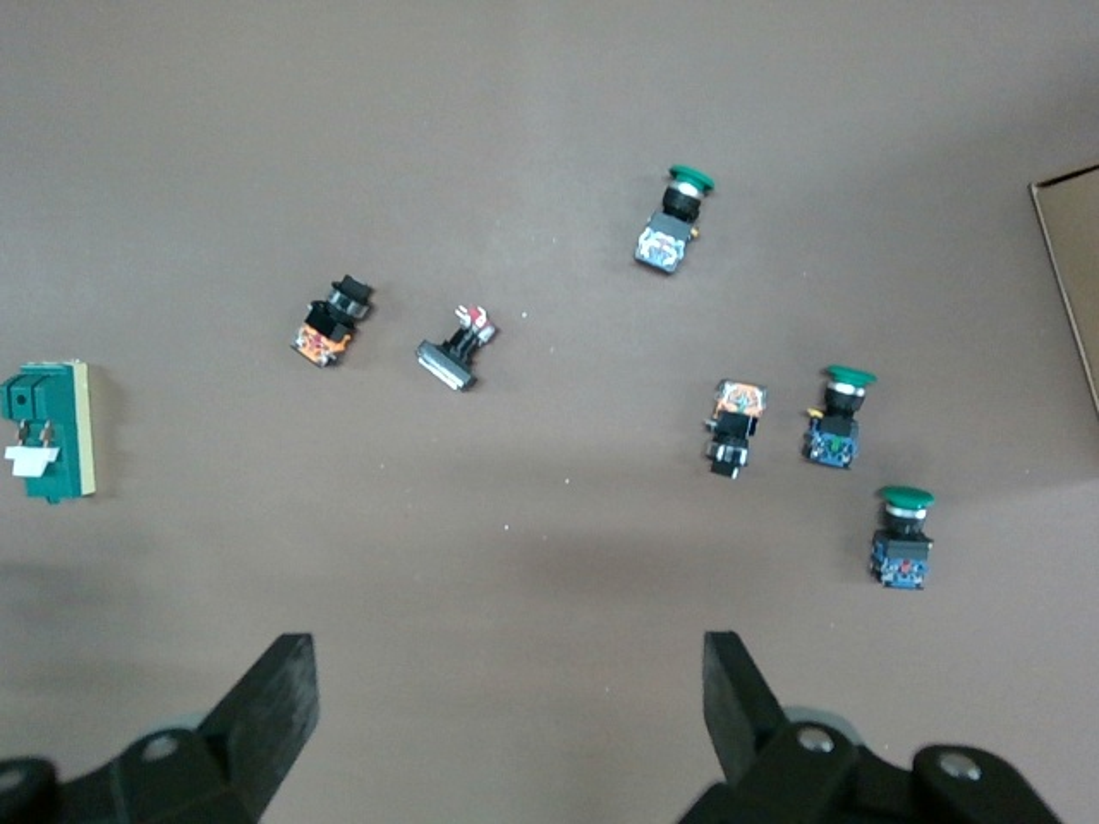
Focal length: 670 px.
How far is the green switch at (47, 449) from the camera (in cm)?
59.7
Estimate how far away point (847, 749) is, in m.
0.102
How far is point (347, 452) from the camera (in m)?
0.585
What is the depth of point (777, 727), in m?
0.113
